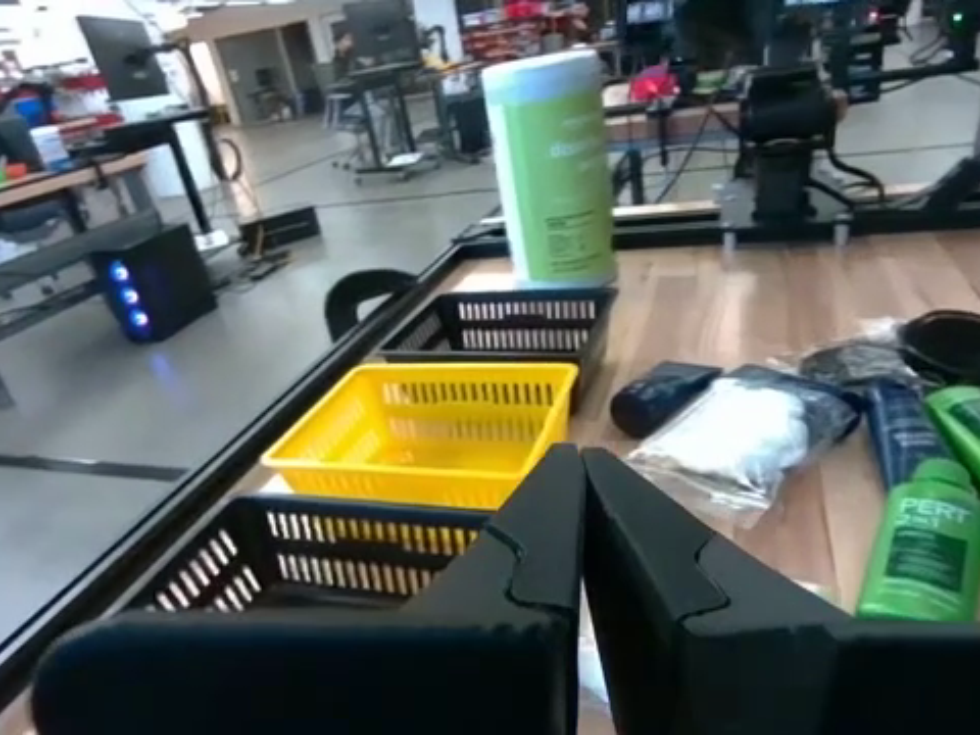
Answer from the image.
Does the end effector have to travel left to line up with the black slotted bin @ (482, 325)?
Yes.

Would moving the gripper 96cm in its pointing direction leave it still before the black slotted bin @ (482, 325)?
No.

How far is the yellow bin @ (427, 431) beyond where the jaws currently end, along the gripper axis (cm)? Reply in plain English.
Only counting the approach direction, the yellow bin @ (427, 431) is forward of the fingertip plane by 30.2cm.

Should the end effector go left or right so it's aligned with the yellow bin @ (427, 431)? Reply in plain English.
The side of the gripper that the yellow bin @ (427, 431) is on is the left.

